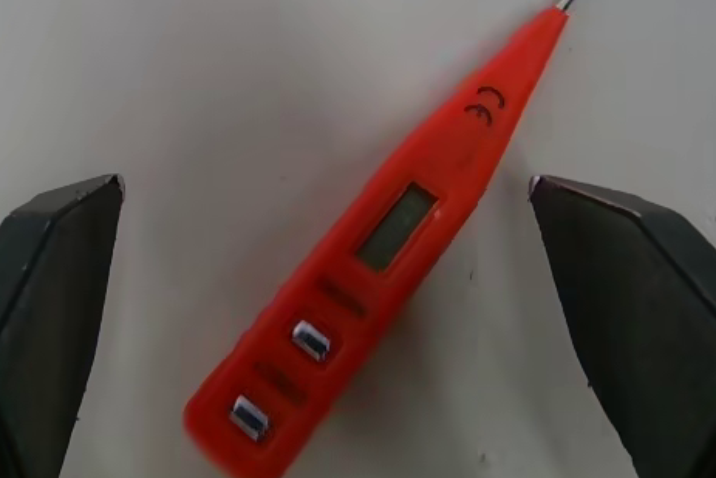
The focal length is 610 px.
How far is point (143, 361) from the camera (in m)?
0.106
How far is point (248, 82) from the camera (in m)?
0.115
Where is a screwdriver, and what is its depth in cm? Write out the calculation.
Position in the image: (257, 410)
Opposite edges: (368, 183), (448, 243)
Size in the image = sqrt((448 - 368)**2 + (243 - 183)**2) = 100 px
Actual size ~ 1.6 cm
Depth = focal length * actual size / size in the image = 610 * 1.6 / 100 = 9.8 cm
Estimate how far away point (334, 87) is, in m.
0.113
